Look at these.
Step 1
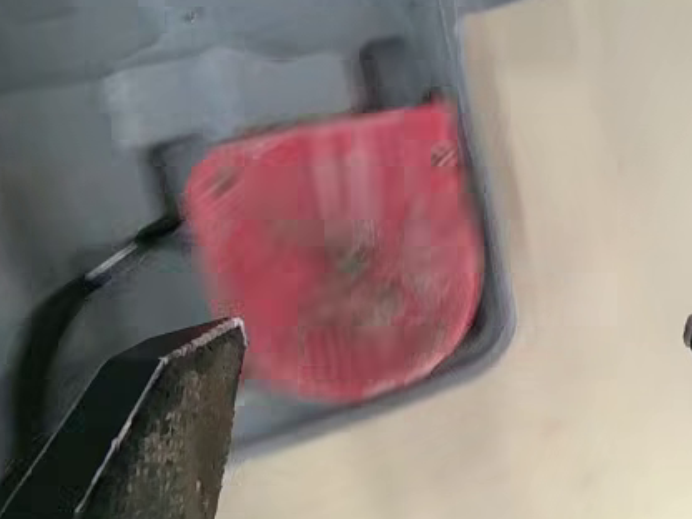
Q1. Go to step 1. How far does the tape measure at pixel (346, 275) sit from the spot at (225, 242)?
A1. About 2.6 cm

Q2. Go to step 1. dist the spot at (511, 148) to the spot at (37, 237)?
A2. About 11.4 cm

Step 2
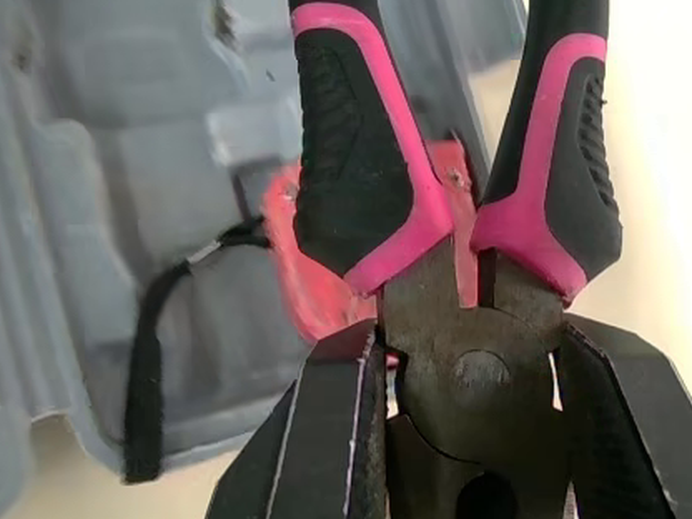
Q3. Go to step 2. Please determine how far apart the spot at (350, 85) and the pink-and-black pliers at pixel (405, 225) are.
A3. About 2.0 cm

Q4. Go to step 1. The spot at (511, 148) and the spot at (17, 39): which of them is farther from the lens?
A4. The spot at (511, 148)

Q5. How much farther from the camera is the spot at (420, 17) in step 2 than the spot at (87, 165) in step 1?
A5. 4.9 cm

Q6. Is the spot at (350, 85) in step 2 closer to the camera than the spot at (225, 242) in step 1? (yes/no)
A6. Yes

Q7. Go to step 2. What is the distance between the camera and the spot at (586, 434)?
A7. About 7.5 cm

